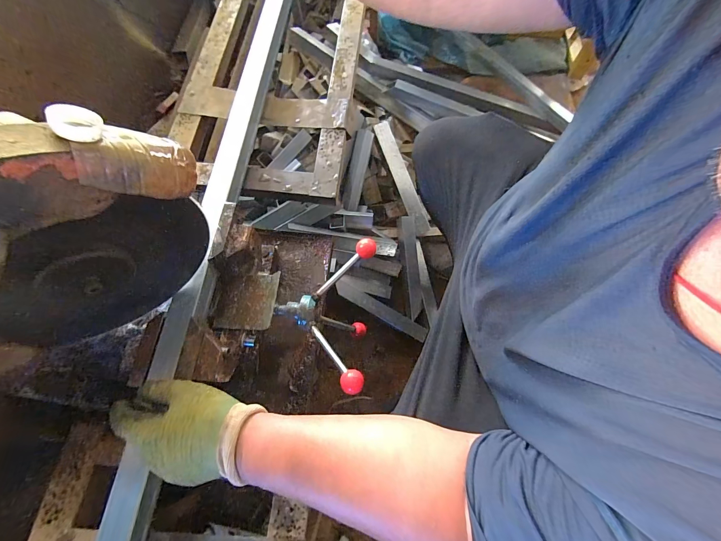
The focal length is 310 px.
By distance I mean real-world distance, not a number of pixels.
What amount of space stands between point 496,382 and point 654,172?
0.919 ft

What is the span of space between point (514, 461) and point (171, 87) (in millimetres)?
1381

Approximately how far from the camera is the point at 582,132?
22.4 centimetres

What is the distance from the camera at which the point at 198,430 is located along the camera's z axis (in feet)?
1.061

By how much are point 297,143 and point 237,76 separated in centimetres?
40.4

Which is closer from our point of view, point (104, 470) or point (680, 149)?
point (680, 149)

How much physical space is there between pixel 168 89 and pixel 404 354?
3.866 ft

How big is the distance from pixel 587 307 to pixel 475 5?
23.1 centimetres

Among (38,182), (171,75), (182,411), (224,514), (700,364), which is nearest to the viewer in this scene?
(700,364)

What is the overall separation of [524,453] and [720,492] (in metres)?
0.132

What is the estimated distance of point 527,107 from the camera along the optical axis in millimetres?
1050

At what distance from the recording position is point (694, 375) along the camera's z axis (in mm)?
176

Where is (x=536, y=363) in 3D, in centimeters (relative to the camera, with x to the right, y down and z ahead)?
(16.3, 8.7, 29.2)

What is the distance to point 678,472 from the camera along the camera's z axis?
0.558 ft

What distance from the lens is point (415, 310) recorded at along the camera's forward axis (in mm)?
901

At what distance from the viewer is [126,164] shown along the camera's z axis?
265 millimetres

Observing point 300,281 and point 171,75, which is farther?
point 171,75

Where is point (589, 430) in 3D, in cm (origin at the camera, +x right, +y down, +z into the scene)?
(16.5, 11.5, 22.6)

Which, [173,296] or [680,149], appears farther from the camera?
[173,296]

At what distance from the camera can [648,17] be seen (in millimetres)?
176

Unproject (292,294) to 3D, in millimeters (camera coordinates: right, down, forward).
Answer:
(-141, 50, 654)

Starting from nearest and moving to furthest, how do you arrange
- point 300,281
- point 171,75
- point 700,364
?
1. point 700,364
2. point 300,281
3. point 171,75

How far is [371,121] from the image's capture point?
99.2 centimetres
